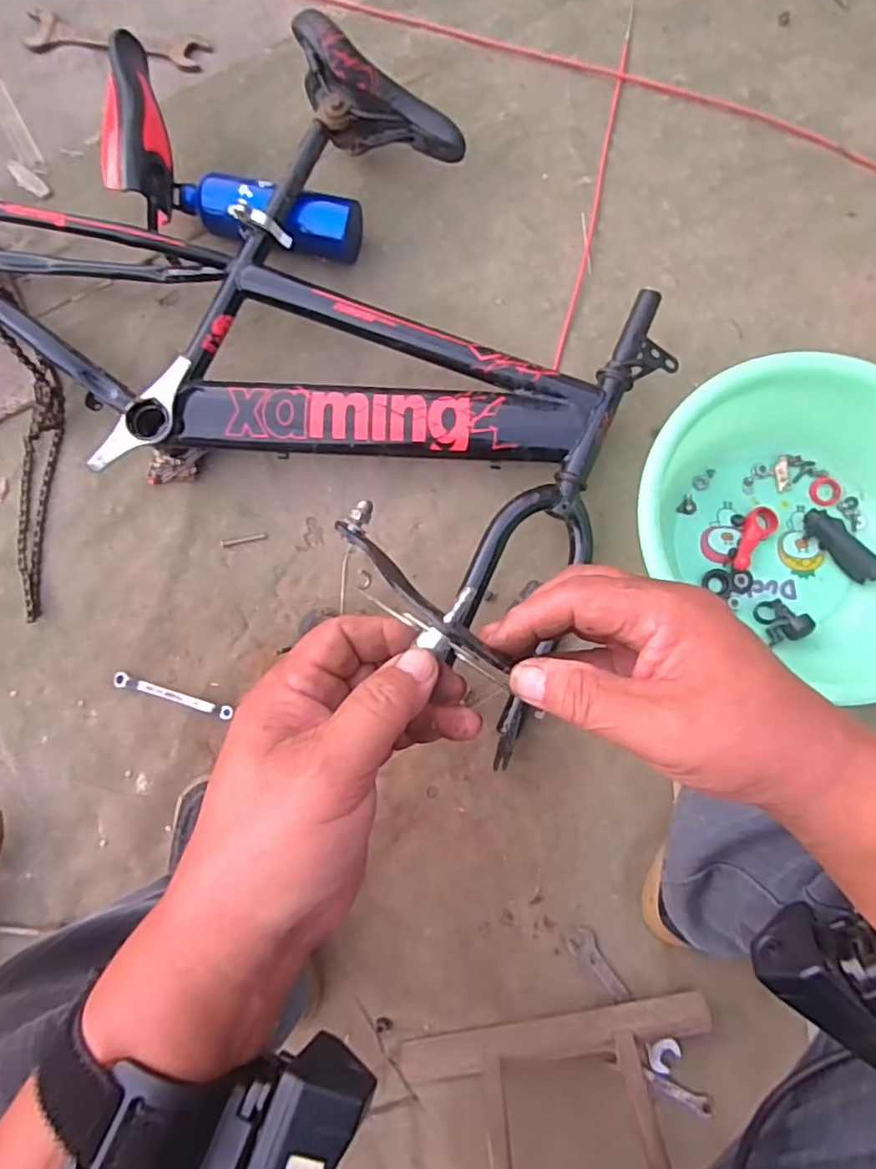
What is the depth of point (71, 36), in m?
0.843
